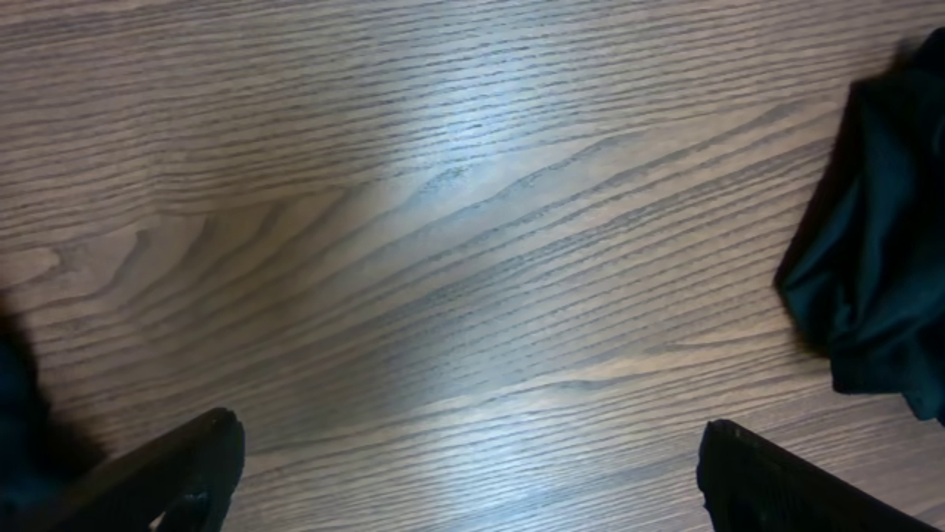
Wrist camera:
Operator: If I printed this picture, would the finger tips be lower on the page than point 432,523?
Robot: No.
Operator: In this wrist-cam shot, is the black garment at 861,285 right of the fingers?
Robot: Yes
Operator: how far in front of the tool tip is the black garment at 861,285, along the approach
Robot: To be level with the black garment at 861,285, the gripper must still advance 0.158 metres.
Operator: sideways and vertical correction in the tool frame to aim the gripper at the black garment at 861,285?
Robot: The sideways and vertical offset from the gripper's axis to the black garment at 861,285 is 0.212 metres right and 0.051 metres down.
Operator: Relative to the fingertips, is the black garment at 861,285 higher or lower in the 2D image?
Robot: The black garment at 861,285 is higher in the 2D image.
